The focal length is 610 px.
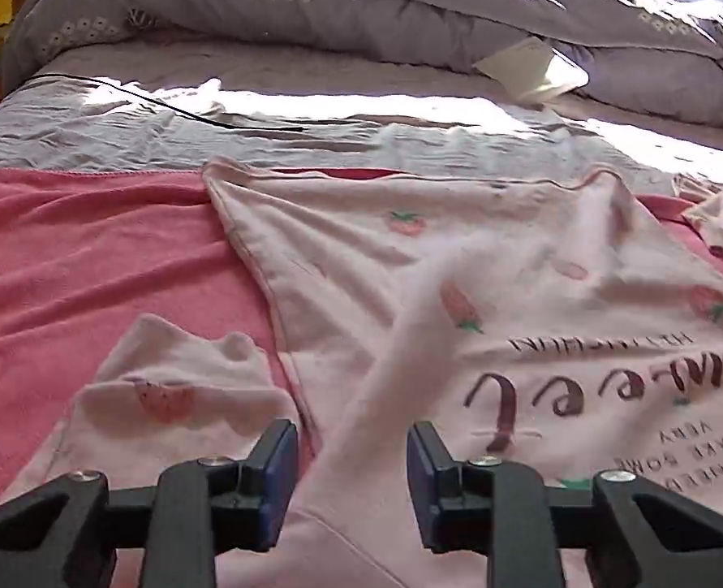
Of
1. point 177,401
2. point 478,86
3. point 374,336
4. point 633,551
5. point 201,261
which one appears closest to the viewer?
point 633,551

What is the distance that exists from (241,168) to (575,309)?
0.260 metres

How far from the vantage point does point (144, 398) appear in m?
0.233

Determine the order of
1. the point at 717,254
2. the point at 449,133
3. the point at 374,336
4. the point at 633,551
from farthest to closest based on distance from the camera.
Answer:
the point at 449,133 → the point at 717,254 → the point at 374,336 → the point at 633,551

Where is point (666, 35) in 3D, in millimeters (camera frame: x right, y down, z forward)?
(588, -497, 986)

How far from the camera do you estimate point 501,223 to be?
0.438m

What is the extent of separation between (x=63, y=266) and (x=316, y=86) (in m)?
0.539

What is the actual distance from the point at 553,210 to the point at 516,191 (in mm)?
37

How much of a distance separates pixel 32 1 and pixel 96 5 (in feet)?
0.494

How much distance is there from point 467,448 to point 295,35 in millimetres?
874

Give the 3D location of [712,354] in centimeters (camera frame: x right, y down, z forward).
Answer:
(20.5, 3.5, 31.2)

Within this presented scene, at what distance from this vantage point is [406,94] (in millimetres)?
799

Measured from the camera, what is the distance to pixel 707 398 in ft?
0.930

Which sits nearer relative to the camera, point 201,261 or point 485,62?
point 201,261

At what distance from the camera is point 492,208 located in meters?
0.456

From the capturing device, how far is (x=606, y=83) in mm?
980

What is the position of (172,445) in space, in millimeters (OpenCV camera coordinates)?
(-74, 59, 225)

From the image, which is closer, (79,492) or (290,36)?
(79,492)

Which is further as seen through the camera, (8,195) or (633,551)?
(8,195)

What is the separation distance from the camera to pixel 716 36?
99.2cm

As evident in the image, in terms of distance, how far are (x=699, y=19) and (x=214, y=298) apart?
1.180 metres

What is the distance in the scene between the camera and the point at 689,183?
0.621m

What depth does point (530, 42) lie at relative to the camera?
94.2cm
